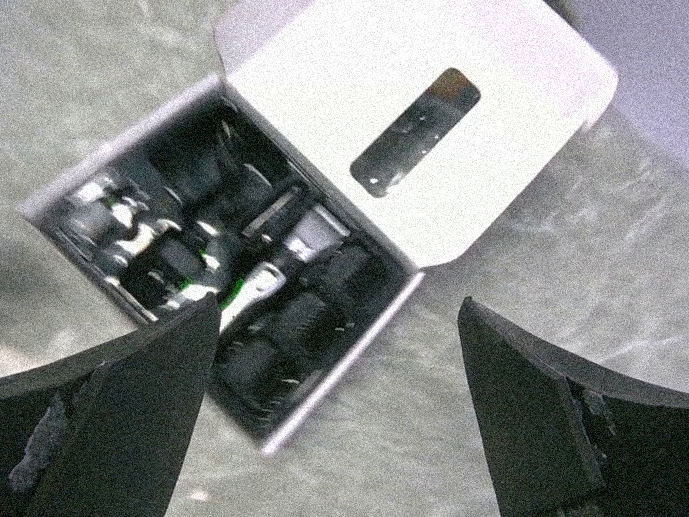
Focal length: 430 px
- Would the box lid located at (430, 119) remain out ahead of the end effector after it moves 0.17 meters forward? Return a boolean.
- True
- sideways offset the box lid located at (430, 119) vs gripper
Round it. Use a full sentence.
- For the fingers to line up with the box lid located at (430, 119), the hand should shift 0.08 meters right.
